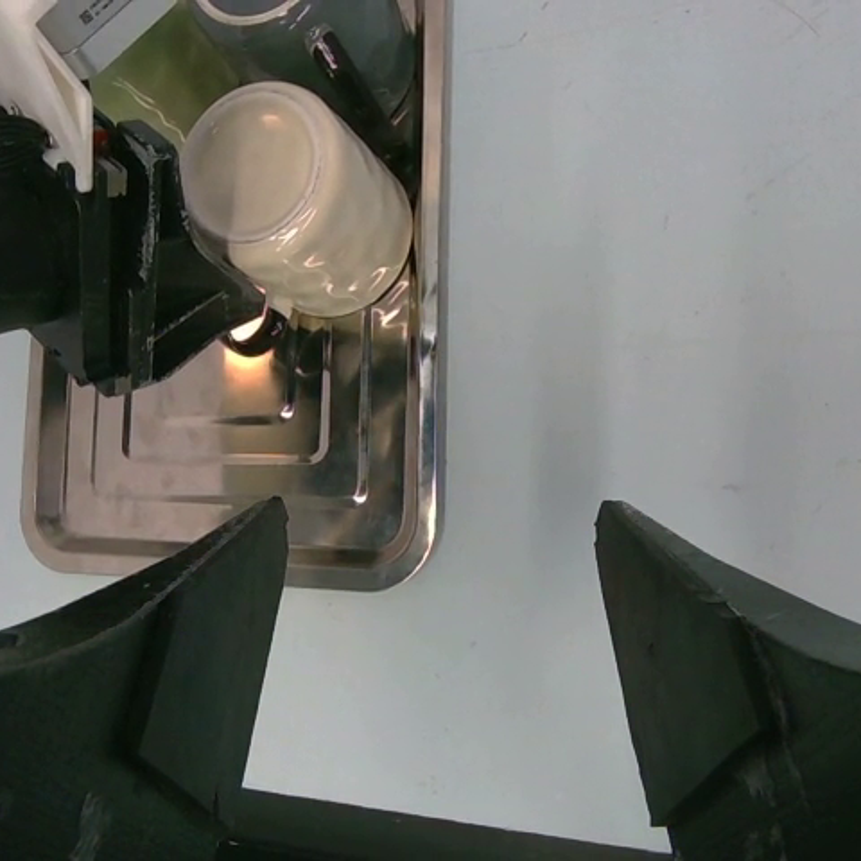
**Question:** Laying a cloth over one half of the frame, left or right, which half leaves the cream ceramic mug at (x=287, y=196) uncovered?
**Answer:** Right.

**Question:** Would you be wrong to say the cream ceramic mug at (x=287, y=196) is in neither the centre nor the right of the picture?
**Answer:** No.

